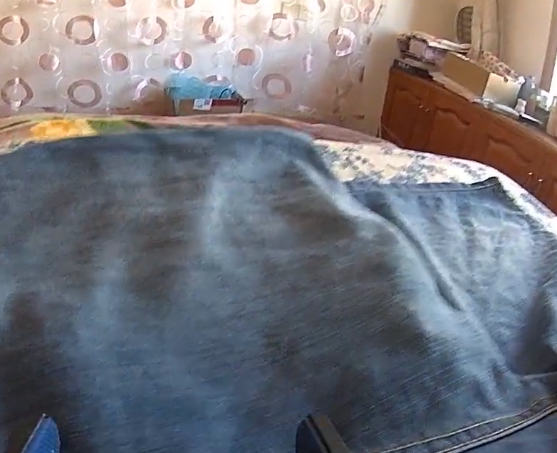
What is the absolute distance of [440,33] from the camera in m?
2.260

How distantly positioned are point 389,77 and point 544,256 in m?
2.157

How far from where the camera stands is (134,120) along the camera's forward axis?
4.247 ft

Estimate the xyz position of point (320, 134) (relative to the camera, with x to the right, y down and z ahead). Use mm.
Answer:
(154, -320, 1497)

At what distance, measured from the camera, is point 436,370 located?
166 mm

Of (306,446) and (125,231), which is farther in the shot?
(125,231)

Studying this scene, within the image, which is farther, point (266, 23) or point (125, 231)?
point (266, 23)

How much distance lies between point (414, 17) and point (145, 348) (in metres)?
2.514

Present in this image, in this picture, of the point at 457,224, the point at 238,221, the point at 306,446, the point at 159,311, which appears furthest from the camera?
the point at 457,224

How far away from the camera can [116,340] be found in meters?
0.145

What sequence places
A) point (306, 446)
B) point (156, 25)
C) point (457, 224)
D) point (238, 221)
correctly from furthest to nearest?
1. point (156, 25)
2. point (457, 224)
3. point (238, 221)
4. point (306, 446)

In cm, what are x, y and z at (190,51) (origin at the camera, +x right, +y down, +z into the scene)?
(-37.5, -84.8, 195.4)

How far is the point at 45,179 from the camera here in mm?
197

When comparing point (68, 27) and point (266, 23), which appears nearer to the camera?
point (68, 27)

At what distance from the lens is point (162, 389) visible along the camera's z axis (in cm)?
13.4

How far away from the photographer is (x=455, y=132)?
1.873m

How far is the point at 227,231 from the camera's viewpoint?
0.694 feet

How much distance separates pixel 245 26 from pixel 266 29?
3.94 inches

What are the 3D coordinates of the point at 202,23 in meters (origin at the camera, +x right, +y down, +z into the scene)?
(-0.306, -0.975, 1.908)

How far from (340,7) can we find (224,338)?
86.94 inches

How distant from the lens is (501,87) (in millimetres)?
1707

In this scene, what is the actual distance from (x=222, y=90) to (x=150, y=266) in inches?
76.68

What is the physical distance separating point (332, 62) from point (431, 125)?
57.5 centimetres
